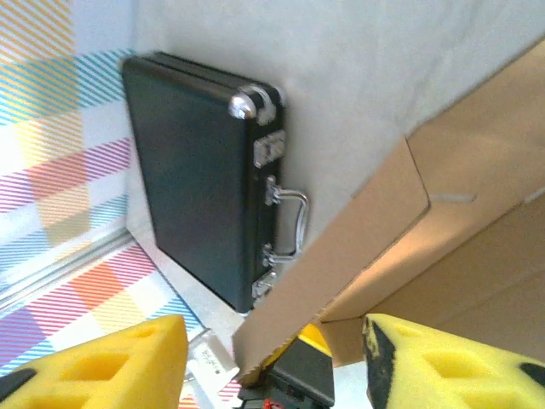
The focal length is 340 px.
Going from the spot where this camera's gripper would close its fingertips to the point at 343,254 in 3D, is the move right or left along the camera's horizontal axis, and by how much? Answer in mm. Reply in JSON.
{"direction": "right", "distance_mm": 34}

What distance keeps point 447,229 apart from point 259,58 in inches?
8.98

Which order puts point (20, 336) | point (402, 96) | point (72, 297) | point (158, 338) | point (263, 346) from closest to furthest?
point (158, 338)
point (263, 346)
point (402, 96)
point (20, 336)
point (72, 297)

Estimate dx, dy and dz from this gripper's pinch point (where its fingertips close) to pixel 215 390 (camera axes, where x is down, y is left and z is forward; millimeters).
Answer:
(97, 40, 144)

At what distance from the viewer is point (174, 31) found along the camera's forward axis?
1.268ft

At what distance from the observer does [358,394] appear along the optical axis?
459 millimetres

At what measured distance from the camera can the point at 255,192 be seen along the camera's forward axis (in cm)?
33.5

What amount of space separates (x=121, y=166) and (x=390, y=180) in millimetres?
614

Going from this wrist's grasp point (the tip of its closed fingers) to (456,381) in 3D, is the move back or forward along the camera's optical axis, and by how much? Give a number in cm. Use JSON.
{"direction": "back", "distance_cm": 3.4}

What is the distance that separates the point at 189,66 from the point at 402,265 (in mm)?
282

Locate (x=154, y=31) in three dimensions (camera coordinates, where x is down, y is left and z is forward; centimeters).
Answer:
(-21.7, 14.2, 41.2)

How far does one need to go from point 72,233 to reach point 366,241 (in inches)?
28.51

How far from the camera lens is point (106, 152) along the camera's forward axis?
0.586m

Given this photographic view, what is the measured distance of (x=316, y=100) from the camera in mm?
300

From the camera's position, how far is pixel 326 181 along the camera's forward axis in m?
0.333

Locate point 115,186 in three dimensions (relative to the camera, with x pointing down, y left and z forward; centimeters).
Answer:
(-4.0, 31.4, 68.2)

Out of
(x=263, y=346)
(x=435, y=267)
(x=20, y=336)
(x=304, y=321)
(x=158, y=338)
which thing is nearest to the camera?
(x=158, y=338)

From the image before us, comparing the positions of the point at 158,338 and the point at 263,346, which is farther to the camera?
the point at 263,346

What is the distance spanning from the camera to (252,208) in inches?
13.52

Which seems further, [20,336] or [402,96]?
[20,336]

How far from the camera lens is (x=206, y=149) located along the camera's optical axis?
0.331 meters

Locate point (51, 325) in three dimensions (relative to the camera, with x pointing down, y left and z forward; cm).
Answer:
(25.1, 45.7, 69.7)

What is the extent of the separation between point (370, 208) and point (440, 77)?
14.0 cm

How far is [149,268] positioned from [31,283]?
0.804 ft

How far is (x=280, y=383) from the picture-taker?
26.0cm

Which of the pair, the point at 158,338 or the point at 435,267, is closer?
the point at 158,338

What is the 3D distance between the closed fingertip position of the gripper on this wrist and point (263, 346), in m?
0.148
